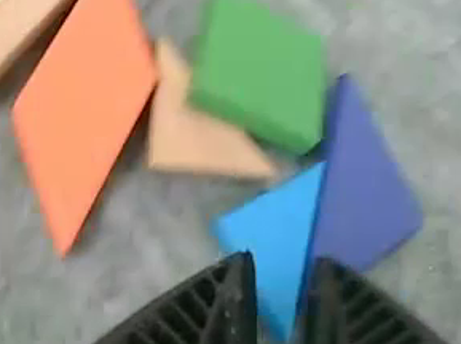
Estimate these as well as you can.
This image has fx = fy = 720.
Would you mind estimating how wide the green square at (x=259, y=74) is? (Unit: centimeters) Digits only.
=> 3.8
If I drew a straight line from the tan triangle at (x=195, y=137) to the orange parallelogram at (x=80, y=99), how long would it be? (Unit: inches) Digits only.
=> 1.1
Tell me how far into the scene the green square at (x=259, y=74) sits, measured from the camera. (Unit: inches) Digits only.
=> 7.2
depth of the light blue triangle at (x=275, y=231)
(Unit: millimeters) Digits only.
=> 178
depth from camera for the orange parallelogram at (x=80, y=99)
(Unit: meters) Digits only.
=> 0.165
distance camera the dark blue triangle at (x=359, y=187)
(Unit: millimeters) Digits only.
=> 192
